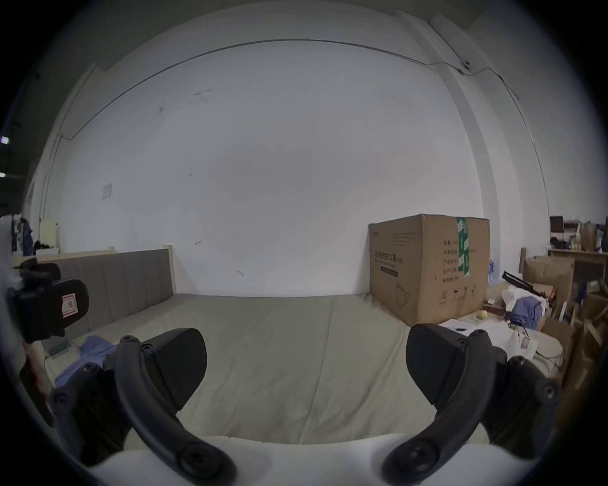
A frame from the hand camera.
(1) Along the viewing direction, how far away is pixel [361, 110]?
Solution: 1.2 metres
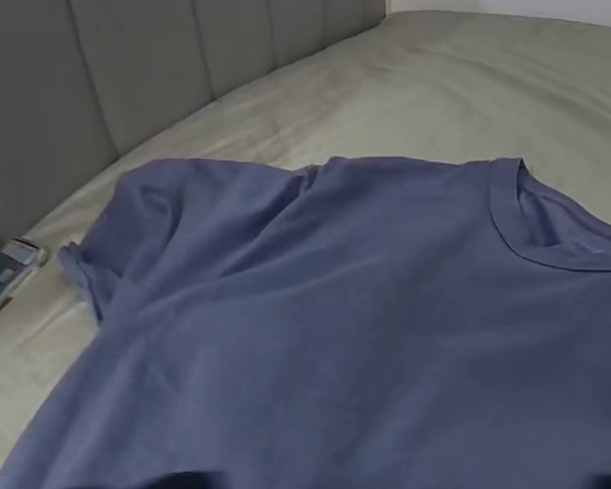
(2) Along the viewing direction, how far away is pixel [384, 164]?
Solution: 0.3 metres
